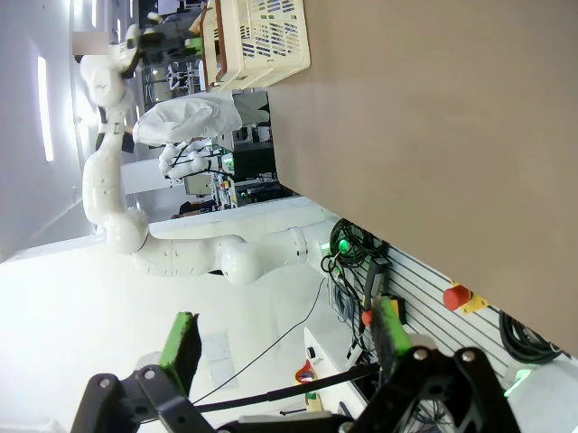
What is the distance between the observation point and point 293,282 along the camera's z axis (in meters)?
2.093

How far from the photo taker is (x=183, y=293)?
6.097ft

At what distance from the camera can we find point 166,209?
593.6cm

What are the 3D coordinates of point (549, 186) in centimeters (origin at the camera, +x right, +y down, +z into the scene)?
(25.6, -3.6, 24.5)

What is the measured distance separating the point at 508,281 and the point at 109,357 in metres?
2.238

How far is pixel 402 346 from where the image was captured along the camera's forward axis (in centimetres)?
10.5

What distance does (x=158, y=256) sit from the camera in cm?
89.0

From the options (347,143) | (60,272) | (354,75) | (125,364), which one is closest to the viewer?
(354,75)

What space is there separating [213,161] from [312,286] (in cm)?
183.4

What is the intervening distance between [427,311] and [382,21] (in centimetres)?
60.0

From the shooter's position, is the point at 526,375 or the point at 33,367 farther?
the point at 33,367

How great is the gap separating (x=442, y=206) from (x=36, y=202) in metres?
3.079

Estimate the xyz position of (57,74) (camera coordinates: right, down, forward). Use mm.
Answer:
(-2620, -1689, 2740)

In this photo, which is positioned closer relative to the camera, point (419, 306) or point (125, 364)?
point (419, 306)

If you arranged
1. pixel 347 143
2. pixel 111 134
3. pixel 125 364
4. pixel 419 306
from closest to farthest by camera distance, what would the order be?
pixel 347 143 < pixel 419 306 < pixel 111 134 < pixel 125 364

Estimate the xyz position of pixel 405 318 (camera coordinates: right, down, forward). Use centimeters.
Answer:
(29.6, 24.1, 76.1)

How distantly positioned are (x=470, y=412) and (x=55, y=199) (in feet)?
11.513

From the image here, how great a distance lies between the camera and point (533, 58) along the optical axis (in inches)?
8.69

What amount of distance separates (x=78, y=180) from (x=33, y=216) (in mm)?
1190

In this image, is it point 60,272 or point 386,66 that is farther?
point 60,272

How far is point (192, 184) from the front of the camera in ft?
12.362

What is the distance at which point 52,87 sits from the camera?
2.651m

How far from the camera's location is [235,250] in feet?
2.990
